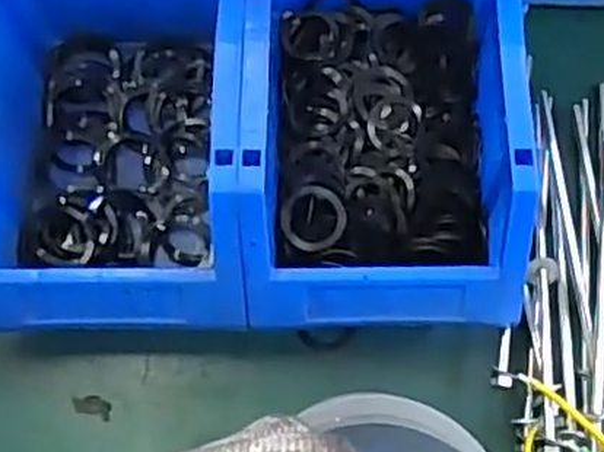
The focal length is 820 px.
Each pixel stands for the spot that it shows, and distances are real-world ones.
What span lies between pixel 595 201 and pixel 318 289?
0.13 m

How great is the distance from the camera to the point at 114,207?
0.36 metres

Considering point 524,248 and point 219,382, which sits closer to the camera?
point 524,248

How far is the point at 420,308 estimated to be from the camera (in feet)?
1.03

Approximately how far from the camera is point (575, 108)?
370 mm

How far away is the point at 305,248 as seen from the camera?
1.049 feet

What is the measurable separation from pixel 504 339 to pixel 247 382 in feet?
0.35

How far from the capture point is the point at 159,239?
357mm

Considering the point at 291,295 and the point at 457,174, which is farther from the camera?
the point at 457,174

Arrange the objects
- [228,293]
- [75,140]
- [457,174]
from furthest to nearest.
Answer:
[75,140]
[457,174]
[228,293]

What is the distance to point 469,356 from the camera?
1.092ft

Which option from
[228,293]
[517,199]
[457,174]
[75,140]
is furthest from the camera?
[75,140]

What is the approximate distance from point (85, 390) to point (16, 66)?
0.14 m

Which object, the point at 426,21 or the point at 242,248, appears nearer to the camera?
the point at 242,248

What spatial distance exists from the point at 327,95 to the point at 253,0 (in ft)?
0.19

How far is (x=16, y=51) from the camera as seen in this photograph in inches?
14.09

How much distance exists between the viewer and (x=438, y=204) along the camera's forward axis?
12.93 inches

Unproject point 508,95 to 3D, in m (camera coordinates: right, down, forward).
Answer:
(0.076, -0.048, 0.299)

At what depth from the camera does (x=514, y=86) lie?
300 mm

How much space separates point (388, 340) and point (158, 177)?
0.12 m

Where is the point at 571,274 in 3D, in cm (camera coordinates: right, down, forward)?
(11.1, 2.0, 33.0)

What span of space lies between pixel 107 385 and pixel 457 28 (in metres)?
0.21

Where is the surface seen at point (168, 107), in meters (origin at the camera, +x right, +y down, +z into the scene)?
(-0.059, -0.053, 0.382)
